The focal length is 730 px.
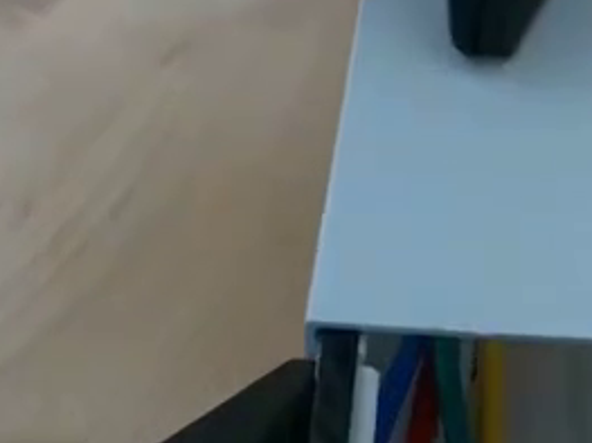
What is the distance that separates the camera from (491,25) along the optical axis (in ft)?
0.39

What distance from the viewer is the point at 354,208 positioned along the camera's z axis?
0.10m

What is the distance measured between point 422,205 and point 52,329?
91 mm

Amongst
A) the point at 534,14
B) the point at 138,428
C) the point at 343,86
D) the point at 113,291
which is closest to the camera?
the point at 534,14

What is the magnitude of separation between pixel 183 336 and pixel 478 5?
0.09m

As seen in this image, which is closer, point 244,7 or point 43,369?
point 43,369

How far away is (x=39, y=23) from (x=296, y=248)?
0.383ft

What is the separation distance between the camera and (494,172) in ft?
0.35

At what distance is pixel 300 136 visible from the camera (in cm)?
19.7

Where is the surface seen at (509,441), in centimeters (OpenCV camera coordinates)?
(3.9, 4.0, 12.7)

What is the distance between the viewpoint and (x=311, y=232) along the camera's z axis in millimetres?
173

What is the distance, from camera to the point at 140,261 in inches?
6.67

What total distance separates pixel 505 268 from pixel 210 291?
8.4cm

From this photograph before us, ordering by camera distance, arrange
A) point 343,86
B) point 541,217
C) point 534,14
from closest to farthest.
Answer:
point 541,217, point 534,14, point 343,86

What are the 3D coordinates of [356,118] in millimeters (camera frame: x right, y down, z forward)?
(10, -16, 115)

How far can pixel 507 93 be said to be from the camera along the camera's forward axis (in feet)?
0.39

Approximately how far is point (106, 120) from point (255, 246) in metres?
0.06

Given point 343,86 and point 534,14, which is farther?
point 343,86

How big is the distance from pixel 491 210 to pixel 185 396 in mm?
76

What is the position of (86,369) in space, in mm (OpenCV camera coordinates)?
(-41, 30, 151)

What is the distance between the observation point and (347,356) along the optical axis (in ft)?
0.29

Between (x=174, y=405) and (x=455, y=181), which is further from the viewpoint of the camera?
(x=174, y=405)

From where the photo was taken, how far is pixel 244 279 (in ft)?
0.54
